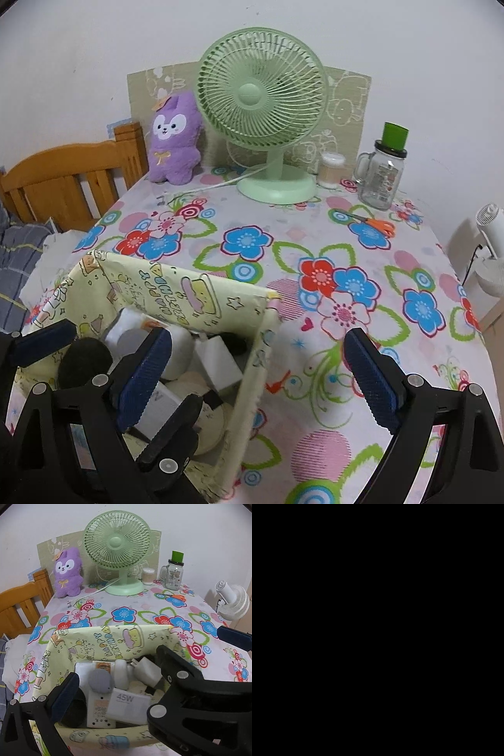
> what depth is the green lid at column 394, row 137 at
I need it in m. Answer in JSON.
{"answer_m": 0.360}
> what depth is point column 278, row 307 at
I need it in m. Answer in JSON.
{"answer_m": 0.167}
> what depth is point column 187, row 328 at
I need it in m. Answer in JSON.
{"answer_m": 0.230}
